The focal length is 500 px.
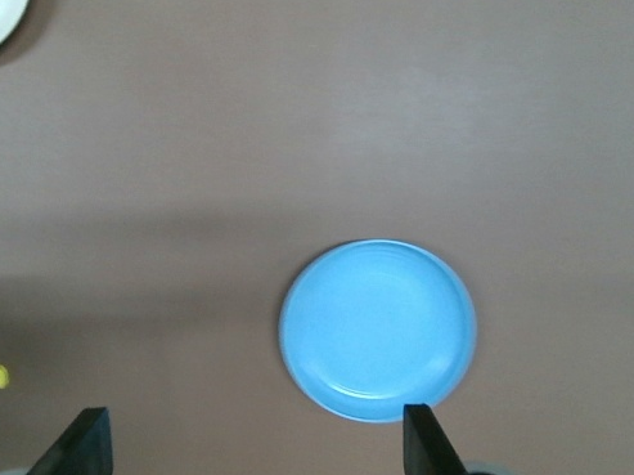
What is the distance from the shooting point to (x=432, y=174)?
1.707 ft

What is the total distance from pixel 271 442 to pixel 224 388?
8.3 centimetres

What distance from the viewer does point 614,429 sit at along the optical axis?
0.565m

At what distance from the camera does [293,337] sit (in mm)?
529

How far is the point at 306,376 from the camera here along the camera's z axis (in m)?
0.534

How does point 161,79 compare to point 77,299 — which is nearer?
point 161,79

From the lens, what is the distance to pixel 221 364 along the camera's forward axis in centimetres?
54.8

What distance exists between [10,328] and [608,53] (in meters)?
0.696

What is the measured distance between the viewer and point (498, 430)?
564mm

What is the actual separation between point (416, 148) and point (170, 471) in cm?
45.5

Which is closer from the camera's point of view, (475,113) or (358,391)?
(475,113)

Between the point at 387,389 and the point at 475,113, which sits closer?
the point at 475,113

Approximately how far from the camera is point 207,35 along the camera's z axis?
0.495 m

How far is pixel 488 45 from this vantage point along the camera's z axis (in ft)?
1.648

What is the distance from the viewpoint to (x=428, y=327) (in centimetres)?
53.8

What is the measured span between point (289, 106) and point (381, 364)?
0.291 m

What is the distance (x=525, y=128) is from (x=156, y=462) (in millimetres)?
546

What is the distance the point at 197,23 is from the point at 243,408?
0.415 meters

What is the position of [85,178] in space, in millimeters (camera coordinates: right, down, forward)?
(-246, -63, 515)

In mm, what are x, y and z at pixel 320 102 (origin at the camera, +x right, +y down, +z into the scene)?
(3, -138, 507)

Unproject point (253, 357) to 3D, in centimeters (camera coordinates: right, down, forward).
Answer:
(-7.0, 13.2, 54.7)
